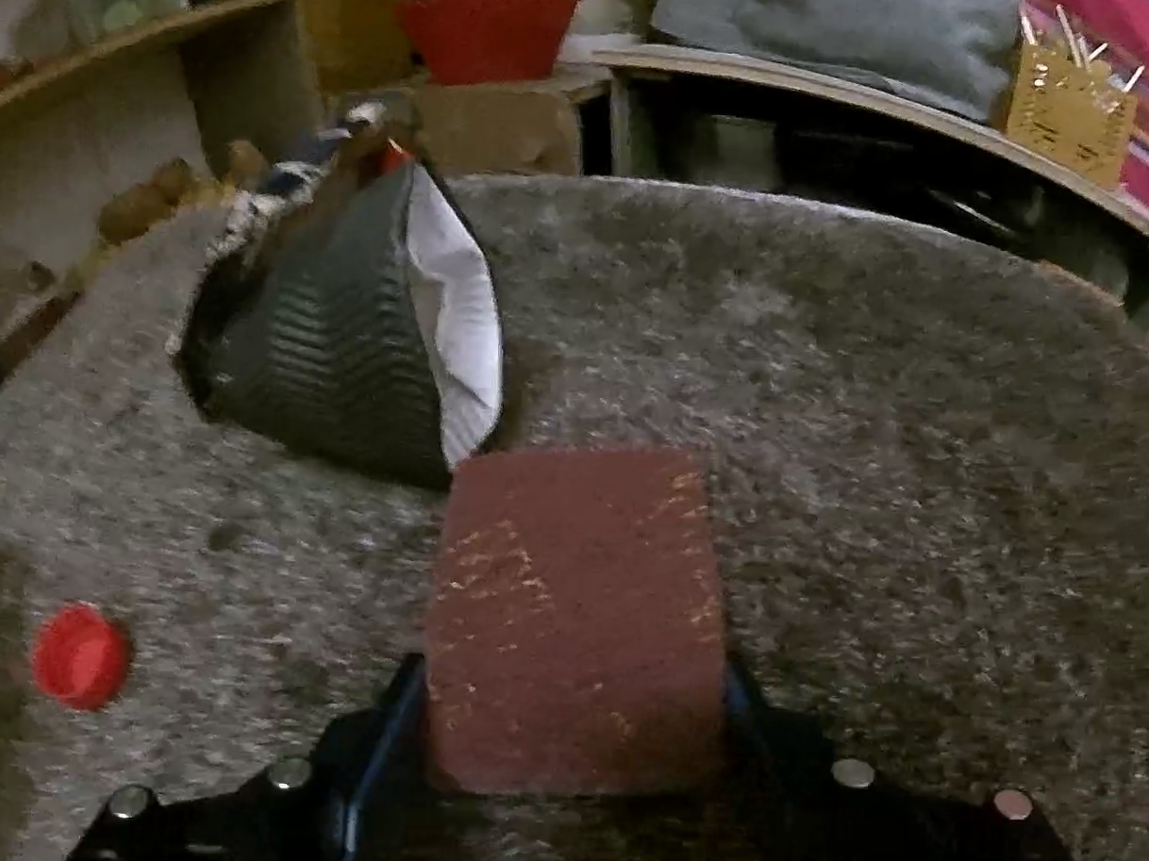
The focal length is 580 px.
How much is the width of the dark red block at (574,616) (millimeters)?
64 mm.
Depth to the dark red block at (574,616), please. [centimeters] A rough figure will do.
12 cm.
